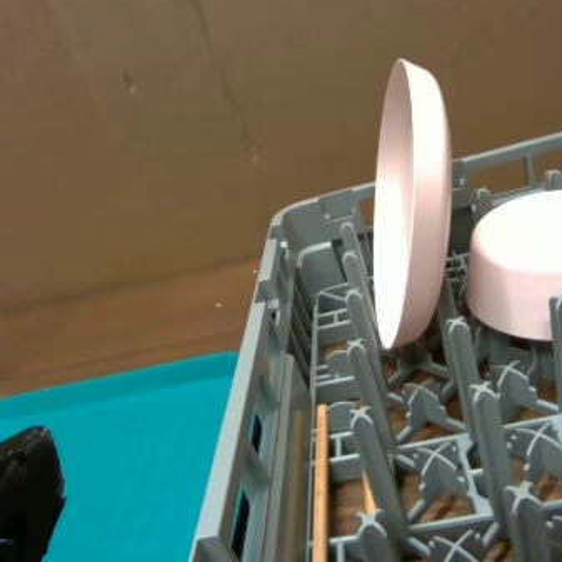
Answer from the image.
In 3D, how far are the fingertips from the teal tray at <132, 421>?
~38cm.
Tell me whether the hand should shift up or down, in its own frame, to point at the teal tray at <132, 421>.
Down.
